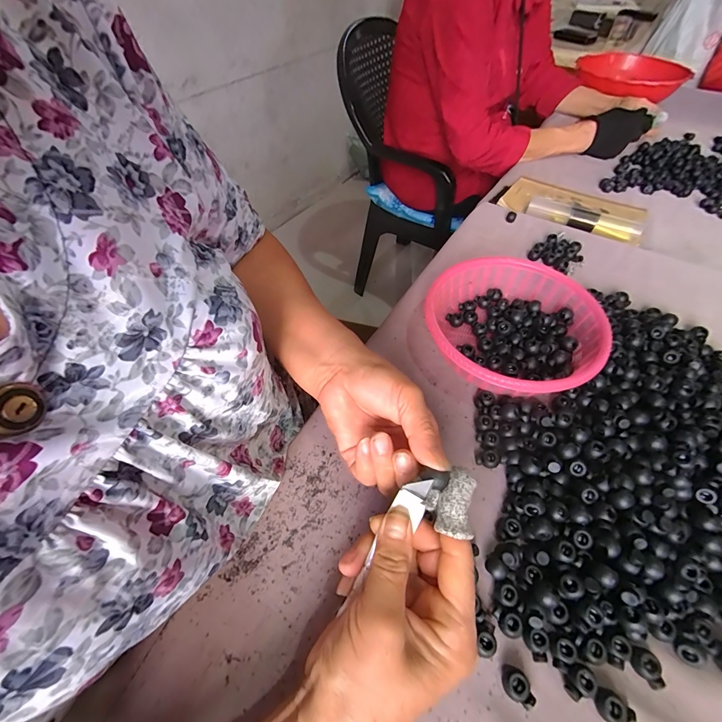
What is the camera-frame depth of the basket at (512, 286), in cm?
35.0
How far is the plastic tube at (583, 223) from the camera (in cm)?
49.5
